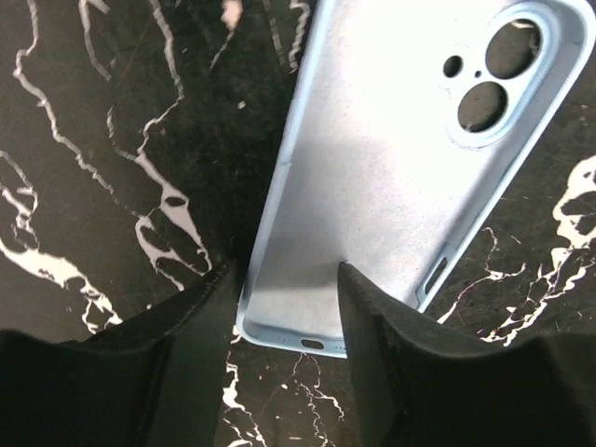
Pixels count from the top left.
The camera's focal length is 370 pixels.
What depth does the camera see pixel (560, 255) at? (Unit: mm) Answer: approx. 155 mm
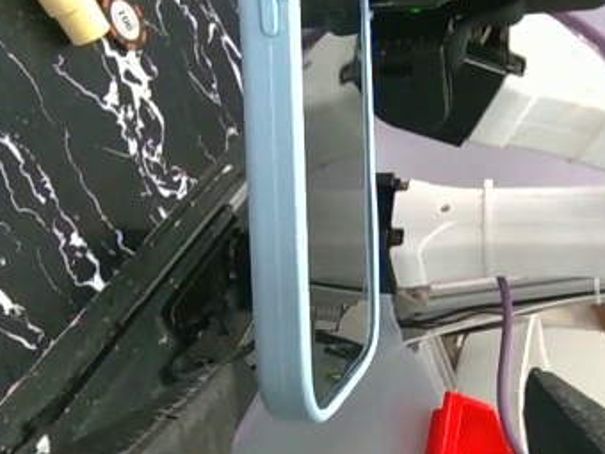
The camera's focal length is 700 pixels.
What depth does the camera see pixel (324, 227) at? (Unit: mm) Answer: approx. 163 mm
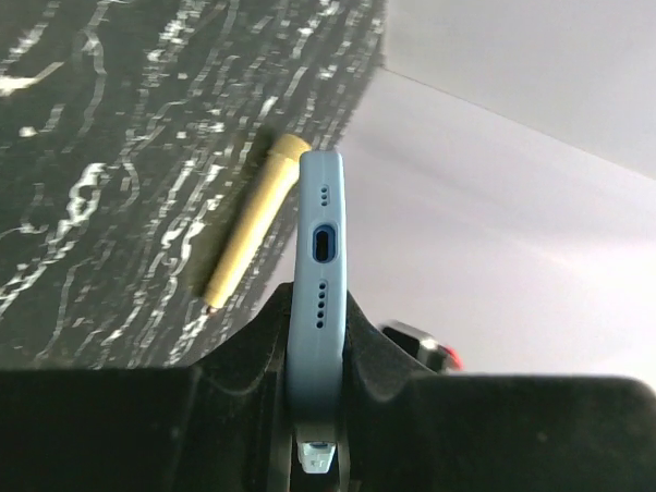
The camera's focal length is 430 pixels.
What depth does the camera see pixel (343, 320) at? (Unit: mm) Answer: approx. 94 mm
